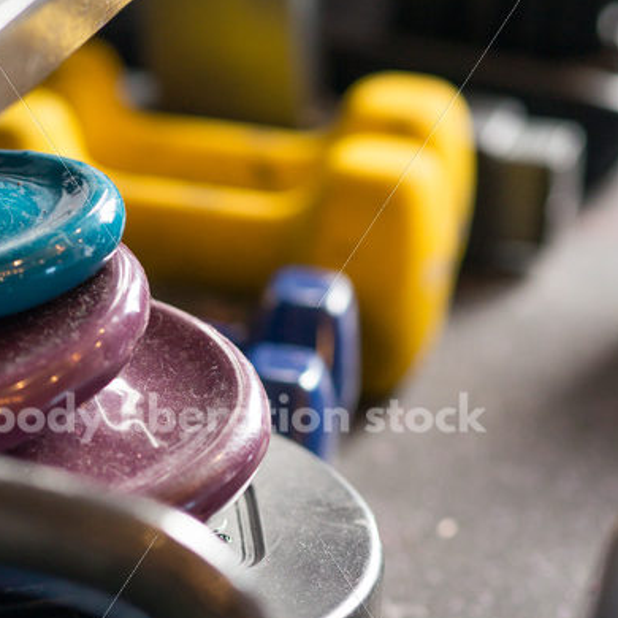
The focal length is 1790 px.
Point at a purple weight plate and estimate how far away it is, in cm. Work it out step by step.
Position in the image: (168, 422)
Edges: (22, 457), (260, 384)
Span in the image = sqrt((260 - 22)^2 + (457 - 384)^2) = 249 px
Real span: about 6.8 cm
Depth = focal length * real span / span in the image = 1790 * 6.8 / 249 = 48.9 cm
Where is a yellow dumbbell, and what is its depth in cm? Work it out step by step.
Position in the image: (282, 192)
Edges: (2, 121), (463, 244)
Span in the image = sqrt((463 - 2)^2 + (244 - 121)^2) = 477 px
Real span: about 21.2 cm
Depth = focal length * real span / span in the image = 1790 * 21.2 / 477 = 79.6 cm
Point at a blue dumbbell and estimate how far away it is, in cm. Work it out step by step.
Position in the image: (316, 322)
Edges: (278, 271), (358, 398)
Span in the image = sqrt((358 - 278)^2 + (398 - 271)^2) = 150 px
Real span: about 5.8 cm
Depth = focal length * real span / span in the image = 1790 * 5.8 / 150 = 69.2 cm
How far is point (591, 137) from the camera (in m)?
0.98
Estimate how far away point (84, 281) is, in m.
0.48
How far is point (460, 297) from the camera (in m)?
0.87
